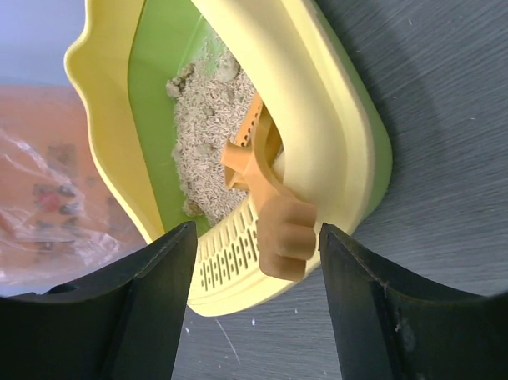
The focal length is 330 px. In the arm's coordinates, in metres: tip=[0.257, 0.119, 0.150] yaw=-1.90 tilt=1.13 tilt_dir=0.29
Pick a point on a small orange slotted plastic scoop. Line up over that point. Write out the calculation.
Small orange slotted plastic scoop: at (286, 218)
Where the gripper would land: (266, 229)
Offset right in the image ≈ 0.011 m
Offset up in the image ≈ 0.006 m
Image right, in the arm's axes = (cos(yaw), sin(yaw)) = (cos(-1.90), sin(-1.90)) = (-0.323, -0.946)
Image up, in the arm's axes = (-sin(yaw), cos(yaw)) = (0.946, -0.323)
Move = offset right × image right + offset up × image up = 0.011 × (-0.323, -0.946) + 0.006 × (0.946, -0.323) = (0.002, -0.012) m
New position = tip + move = (0.257, 0.119) + (0.002, -0.012) = (0.259, 0.107) m
Length of the move = √(0.002² + (-0.012)²) = 0.012 m
Already lined up (within 0.02 m)? 0.012 < 0.02, so yes
